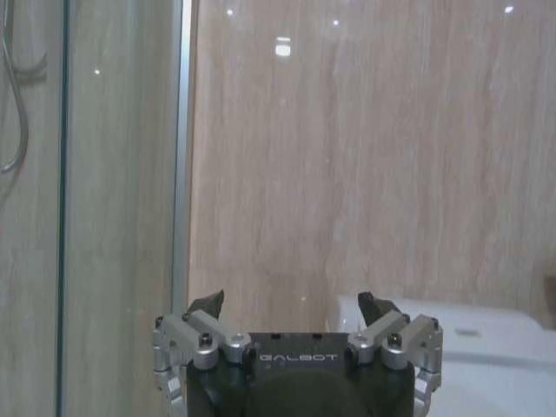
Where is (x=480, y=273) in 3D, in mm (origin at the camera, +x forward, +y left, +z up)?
(728, -519, -113)

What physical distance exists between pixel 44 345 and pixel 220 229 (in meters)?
0.500

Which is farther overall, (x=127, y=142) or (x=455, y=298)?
(x=455, y=298)

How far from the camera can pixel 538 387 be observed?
0.403 metres

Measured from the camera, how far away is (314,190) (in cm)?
72.4

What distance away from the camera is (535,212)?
718mm

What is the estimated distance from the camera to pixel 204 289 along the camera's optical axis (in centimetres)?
74.0

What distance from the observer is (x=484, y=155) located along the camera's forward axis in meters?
0.713

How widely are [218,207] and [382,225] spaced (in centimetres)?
42.5

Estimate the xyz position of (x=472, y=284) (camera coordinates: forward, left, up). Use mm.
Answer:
(730, -497, -136)

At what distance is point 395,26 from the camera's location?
70.0cm

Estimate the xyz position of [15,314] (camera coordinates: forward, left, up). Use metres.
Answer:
(0.720, 0.680, -0.189)

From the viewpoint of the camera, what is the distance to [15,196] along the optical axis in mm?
720

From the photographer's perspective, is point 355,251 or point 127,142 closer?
point 127,142

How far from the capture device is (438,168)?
0.716m

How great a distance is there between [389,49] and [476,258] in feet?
1.509

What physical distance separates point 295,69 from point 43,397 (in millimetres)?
895

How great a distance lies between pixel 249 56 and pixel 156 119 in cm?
25.6

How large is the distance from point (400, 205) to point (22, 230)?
0.970 metres

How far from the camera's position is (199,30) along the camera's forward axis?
0.711 metres
